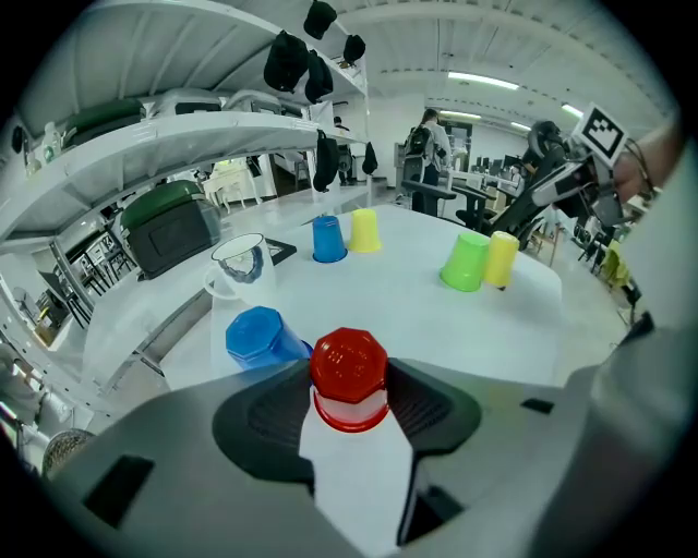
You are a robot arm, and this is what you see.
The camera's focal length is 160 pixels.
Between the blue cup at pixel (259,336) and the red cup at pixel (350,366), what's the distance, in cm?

about 7.0 cm

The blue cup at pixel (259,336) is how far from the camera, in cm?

about 10.7 cm

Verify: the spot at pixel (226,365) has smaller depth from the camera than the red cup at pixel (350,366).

no

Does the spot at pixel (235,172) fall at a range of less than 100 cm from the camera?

no

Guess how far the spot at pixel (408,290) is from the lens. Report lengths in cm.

about 24.4 cm

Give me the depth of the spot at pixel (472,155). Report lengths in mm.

about 3637 mm

